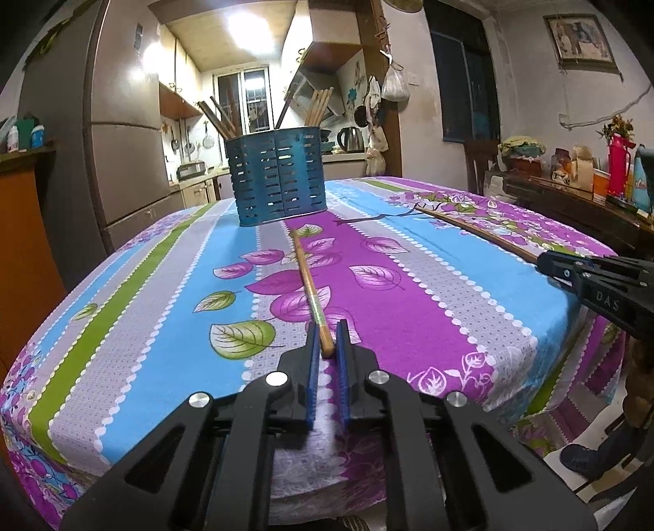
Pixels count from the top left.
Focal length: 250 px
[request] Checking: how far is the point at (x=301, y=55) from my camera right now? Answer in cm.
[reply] 143.7cm
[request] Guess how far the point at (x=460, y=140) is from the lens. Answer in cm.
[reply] 148.0cm
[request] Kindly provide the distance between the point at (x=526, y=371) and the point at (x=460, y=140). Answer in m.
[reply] 1.919m
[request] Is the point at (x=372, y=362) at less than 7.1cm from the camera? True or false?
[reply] False
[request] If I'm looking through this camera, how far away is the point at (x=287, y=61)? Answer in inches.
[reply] 82.6in
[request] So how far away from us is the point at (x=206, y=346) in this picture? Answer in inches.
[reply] 5.3in
